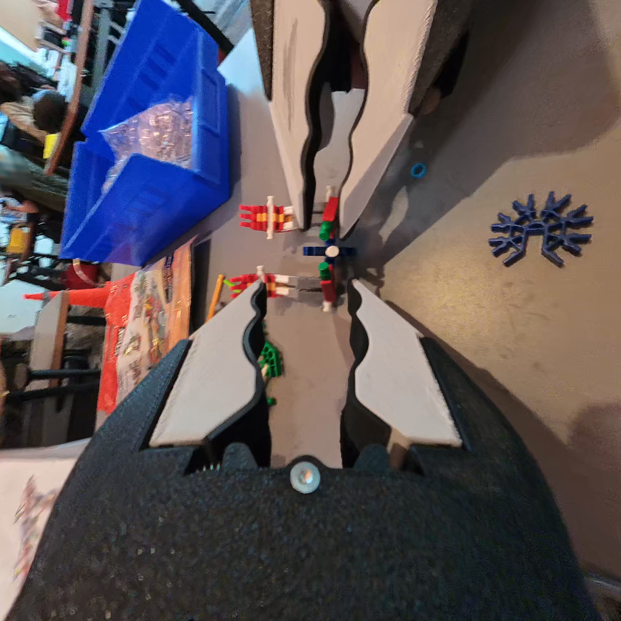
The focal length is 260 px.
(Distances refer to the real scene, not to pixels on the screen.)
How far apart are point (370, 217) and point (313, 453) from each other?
180 millimetres

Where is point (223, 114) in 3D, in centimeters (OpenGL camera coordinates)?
(-10.7, 23.9, -31.7)

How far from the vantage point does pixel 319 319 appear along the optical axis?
0.206m

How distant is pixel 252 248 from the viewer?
27.1 centimetres

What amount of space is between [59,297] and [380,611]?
1878mm

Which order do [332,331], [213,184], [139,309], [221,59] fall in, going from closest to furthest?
[332,331] → [213,184] → [139,309] → [221,59]

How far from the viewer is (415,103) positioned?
0.108 meters

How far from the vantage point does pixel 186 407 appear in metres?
0.069

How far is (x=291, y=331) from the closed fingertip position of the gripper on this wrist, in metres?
0.080

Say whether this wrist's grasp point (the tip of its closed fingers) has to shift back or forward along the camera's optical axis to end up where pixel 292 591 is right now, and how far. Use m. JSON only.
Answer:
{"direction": "back", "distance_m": 0.113}

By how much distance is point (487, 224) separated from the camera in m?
0.145

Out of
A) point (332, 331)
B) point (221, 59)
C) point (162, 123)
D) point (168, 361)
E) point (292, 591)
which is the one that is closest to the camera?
point (292, 591)

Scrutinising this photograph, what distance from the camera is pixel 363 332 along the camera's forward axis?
0.098 m

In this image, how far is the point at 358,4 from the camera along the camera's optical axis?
11.7cm

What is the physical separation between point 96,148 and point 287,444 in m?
0.562

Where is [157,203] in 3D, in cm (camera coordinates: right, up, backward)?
(-17.2, 12.0, -29.4)

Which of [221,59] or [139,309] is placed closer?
[139,309]

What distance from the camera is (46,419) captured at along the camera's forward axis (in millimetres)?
1015

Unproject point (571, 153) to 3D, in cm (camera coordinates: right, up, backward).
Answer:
(12.7, 7.6, -12.7)

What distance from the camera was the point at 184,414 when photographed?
0.067 meters

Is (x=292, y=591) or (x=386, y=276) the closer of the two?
(x=292, y=591)

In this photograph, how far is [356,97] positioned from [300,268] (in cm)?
14.7

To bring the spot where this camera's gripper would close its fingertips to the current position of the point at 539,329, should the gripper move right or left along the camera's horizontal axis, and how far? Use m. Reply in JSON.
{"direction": "right", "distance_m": 0.110}

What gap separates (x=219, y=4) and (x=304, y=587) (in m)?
3.318

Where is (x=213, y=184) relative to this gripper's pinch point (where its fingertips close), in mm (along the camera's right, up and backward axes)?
(-104, 120, -128)

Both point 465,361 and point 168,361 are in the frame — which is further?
point 465,361

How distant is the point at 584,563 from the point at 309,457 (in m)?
0.141
